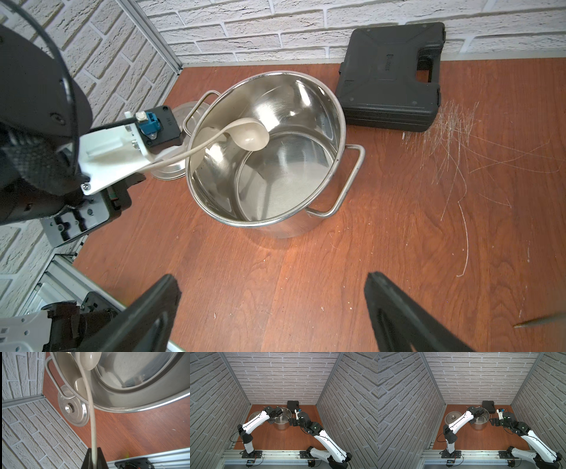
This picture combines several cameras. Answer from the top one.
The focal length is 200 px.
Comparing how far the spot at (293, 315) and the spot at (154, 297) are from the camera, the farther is the spot at (293, 315).
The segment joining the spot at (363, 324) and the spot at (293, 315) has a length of 115 mm.
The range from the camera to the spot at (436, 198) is 353 mm.
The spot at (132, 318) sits 67 mm from the camera.
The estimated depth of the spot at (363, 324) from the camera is 315 mm.
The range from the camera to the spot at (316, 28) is 516 mm.
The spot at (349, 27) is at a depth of 483 mm.
